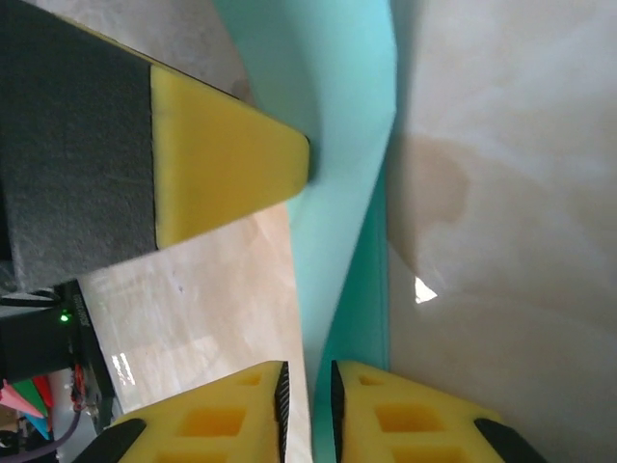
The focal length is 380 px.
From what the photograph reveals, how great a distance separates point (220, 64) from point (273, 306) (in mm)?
86

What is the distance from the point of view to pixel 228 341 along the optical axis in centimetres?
14.9

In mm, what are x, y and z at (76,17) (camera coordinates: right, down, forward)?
(-176, -165, 284)

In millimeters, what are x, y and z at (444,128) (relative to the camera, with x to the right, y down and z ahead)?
(26, -21, 73)

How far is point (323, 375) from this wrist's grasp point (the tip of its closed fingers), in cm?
1.2

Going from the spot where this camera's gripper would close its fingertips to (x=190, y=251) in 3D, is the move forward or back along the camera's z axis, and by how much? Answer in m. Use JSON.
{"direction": "forward", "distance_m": 0.075}

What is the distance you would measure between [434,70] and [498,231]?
0.109 feet

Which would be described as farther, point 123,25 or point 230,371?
point 123,25

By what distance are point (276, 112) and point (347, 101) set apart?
29mm

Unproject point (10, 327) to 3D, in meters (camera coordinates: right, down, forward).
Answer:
(-0.266, 0.082, 0.334)

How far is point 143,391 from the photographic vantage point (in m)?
0.248

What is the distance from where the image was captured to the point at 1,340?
32.7 centimetres

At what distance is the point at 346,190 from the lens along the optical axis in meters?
0.092

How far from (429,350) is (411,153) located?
4.2 cm

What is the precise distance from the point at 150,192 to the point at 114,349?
28.9 cm

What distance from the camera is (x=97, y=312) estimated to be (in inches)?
13.03

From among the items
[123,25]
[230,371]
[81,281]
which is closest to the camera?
[230,371]

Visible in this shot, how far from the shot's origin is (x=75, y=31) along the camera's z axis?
5.0 cm

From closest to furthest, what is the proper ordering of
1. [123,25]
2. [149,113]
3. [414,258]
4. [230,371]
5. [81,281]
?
[149,113], [414,258], [230,371], [123,25], [81,281]

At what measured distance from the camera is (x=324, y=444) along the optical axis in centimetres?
10.6

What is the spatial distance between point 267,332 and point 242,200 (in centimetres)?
6.2

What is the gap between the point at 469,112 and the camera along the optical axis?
69 millimetres

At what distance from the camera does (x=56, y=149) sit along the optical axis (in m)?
0.052

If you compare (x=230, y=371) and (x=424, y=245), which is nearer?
(x=424, y=245)

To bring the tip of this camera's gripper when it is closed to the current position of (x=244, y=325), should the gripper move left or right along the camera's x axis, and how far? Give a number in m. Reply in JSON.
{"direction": "left", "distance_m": 0.024}

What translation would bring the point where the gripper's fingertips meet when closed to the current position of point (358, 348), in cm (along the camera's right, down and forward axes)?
(1.2, -0.7, 0.1)

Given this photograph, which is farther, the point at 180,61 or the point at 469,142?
the point at 180,61
